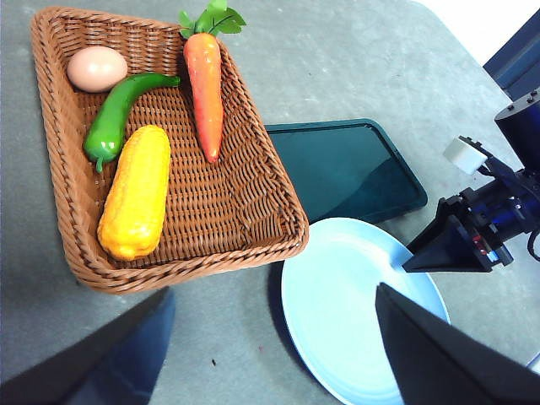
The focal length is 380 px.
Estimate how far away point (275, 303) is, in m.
0.369
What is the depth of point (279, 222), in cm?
36.3
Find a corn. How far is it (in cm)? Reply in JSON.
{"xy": [135, 193], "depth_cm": 30.5}
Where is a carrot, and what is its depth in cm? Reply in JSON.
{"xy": [204, 80], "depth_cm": 41.0}
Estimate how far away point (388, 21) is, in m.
0.882
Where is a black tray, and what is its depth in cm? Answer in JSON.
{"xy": [345, 169], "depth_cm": 52.1}
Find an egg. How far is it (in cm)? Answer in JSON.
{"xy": [95, 67], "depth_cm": 37.5}
